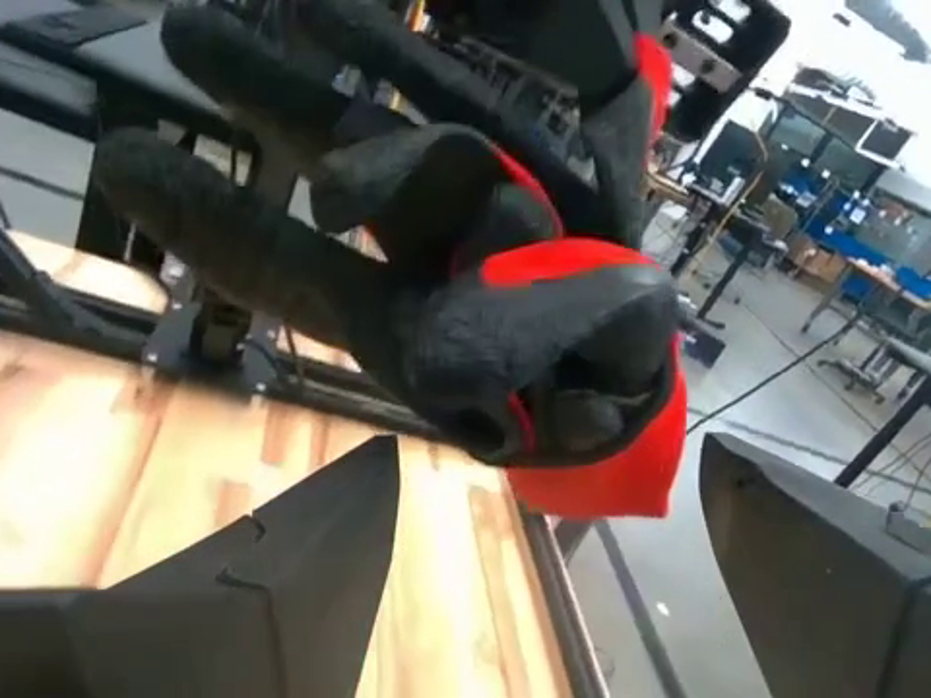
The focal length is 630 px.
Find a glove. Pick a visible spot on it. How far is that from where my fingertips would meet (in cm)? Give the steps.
Where the fingertips would meet: pixel (555, 459), depth: about 10.9 cm
Glove: pixel (507, 322), depth: about 10.5 cm
Forward = object depth - fingertip depth = 10.5 - 10.9 = -0.4 cm
Right of the fingertips: about -0.8 cm
Down from the fingertips: about -2.3 cm
Distance = sqrt(forward^2 + right^2 + down^2) = sqrt((-0.4)^2 + (-0.8)^2 + (-2.3)^2) = 2.5 cm
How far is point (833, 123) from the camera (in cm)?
543.0
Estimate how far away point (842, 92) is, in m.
5.336
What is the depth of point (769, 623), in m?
0.085
